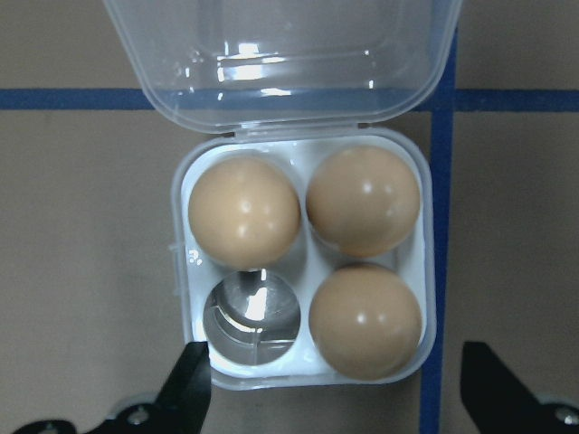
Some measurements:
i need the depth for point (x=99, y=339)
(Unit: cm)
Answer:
20.8 centimeters
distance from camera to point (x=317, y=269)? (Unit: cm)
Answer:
17.3 centimeters
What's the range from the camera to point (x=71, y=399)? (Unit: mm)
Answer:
211 millimeters
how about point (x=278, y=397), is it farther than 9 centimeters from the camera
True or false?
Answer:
True
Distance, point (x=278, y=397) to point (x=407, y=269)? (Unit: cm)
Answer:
9.5 centimeters
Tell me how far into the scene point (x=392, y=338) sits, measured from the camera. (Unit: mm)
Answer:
146 millimeters
